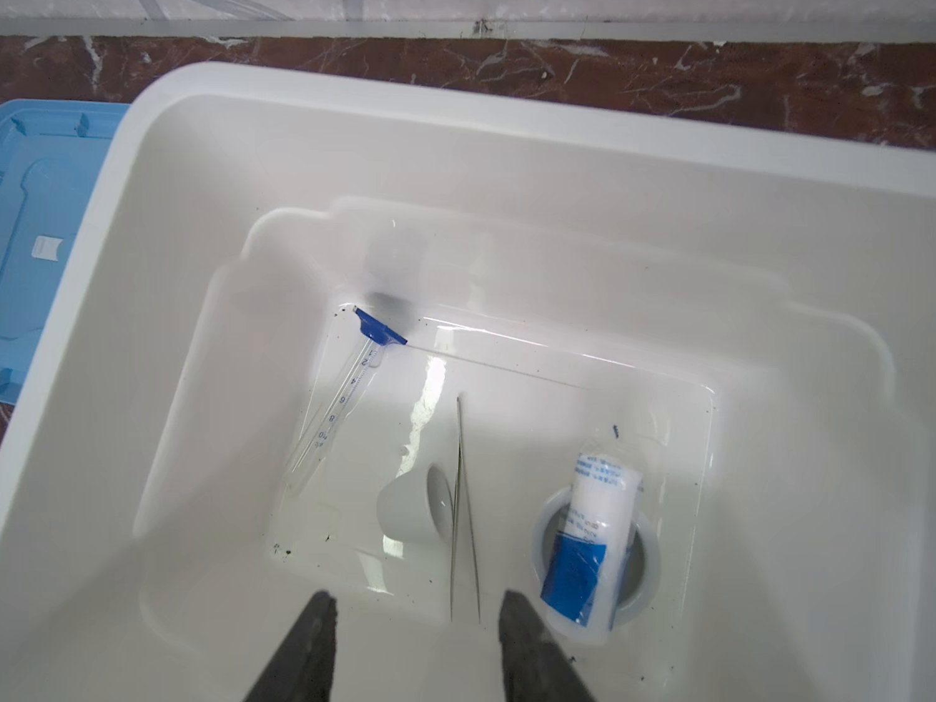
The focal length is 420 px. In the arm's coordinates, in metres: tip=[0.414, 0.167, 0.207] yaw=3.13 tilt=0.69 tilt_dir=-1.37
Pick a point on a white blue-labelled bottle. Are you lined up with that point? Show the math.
White blue-labelled bottle: pixel (589, 531)
Where the gripper would land if it went straight down: (457, 514)
Offset right in the image ≈ 0.068 m
Offset up in the image ≈ 0.000 m
Image right, in the arm's axes = (cos(yaw), sin(yaw)) = (cos(3.13), sin(3.13)) = (-1.000, 0.012)
Image up, in the arm's axes = (-sin(yaw), cos(yaw)) = (-0.012, -1.000)
Move = offset right * image right + offset up * image up = 0.068 * (-1.000, 0.012) + 0.000 * (-0.012, -1.000) = (-0.068, 0.001) m
New position = tip + move = (0.414, 0.167) + (-0.068, 0.001) = (0.346, 0.168) m
Distance to move = sqrt((-0.068)^2 + 0.001^2) = 0.068 m
Lined up (within 0.02 m)? 0.068 >= 0.02, so no
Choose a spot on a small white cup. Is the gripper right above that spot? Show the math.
Small white cup: pixel (414, 512)
Where the gripper would land if it went straight down: (457, 514)
Offset right in the image ≈ -0.024 m
Offset up in the image ≈ 0.004 m
Image right, in the arm's axes = (cos(yaw), sin(yaw)) = (cos(3.13), sin(3.13)) = (-1.000, 0.012)
Image up, in the arm's axes = (-sin(yaw), cos(yaw)) = (-0.012, -1.000)
Move = offset right * image right + offset up * image up = -0.024 * (-1.000, 0.012) + 0.004 * (-0.012, -1.000) = (0.024, -0.004) m
New position = tip + move = (0.414, 0.167) + (0.024, -0.004) = (0.438, 0.163) m
Distance to move = sqrt(0.024^2 + (-0.004)^2) = 0.024 m
Lined up (within 0.02 m)? 0.024 >= 0.02, so no
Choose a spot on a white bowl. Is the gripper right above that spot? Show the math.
White bowl: pixel (648, 543)
Where the gripper would land if it went straight down: (457, 514)
Offset right in the image ≈ 0.105 m
Offset up in the image ≈ -0.010 m
Image right, in the arm's axes = (cos(yaw), sin(yaw)) = (cos(3.13), sin(3.13)) = (-1.000, 0.012)
Image up, in the arm's axes = (-sin(yaw), cos(yaw)) = (-0.012, -1.000)
Move = offset right * image right + offset up * image up = 0.105 * (-1.000, 0.012) + (-0.010) * (-0.012, -1.000) = (-0.105, 0.011) m
New position = tip + move = (0.414, 0.167) + (-0.105, 0.011) = (0.309, 0.178) m
Distance to move = sqrt((-0.105)^2 + 0.011^2) = 0.106 m
Lined up (within 0.02 m)? 0.106 >= 0.02, so no
